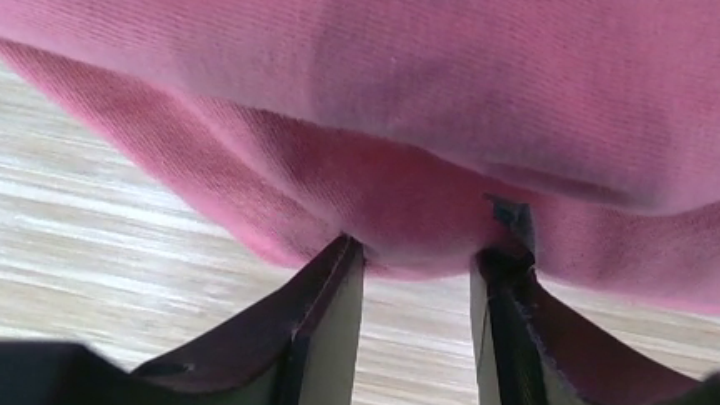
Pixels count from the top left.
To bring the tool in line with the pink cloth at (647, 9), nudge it right.
